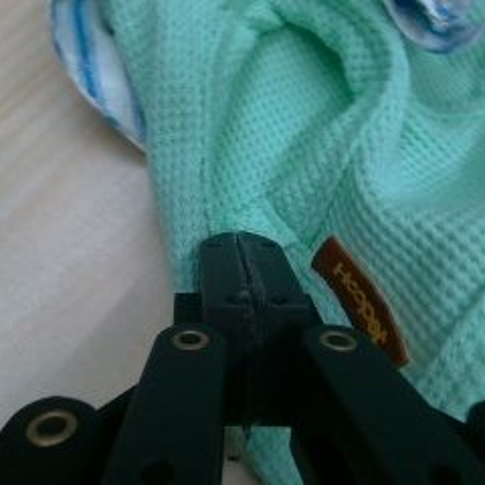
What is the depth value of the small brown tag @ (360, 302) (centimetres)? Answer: about 9.3 cm
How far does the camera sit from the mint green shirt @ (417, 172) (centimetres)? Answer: about 10.8 cm
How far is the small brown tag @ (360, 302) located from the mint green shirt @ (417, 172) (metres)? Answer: about 0.039 m
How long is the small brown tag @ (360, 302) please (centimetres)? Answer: about 2.9 cm
